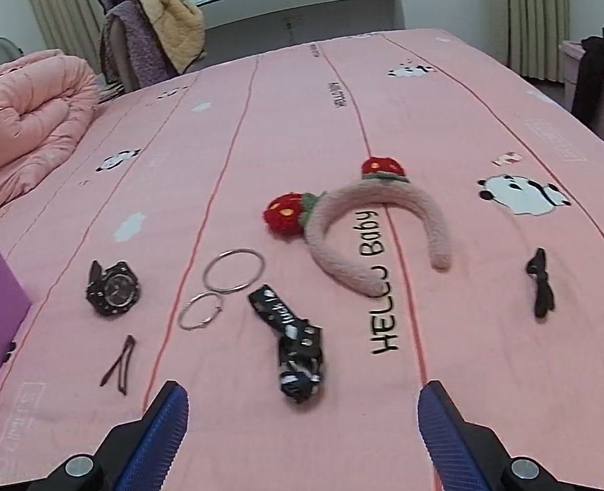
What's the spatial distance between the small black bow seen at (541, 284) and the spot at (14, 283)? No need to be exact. around 668 mm
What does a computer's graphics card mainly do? It renders images and video for display, and it can also speed up parallel computation.
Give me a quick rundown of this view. A gripper faces a bed with a pink panda-print sheet, on which a watch, two rings or bangles, a plush headband and a few small dark accessories are laid out.
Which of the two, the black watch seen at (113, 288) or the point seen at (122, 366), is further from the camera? the black watch
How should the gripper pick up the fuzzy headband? Close gently on the plush band, away from the decorations, so they don't get pulled.
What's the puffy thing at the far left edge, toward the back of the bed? It's a bunched-up pink quilt.
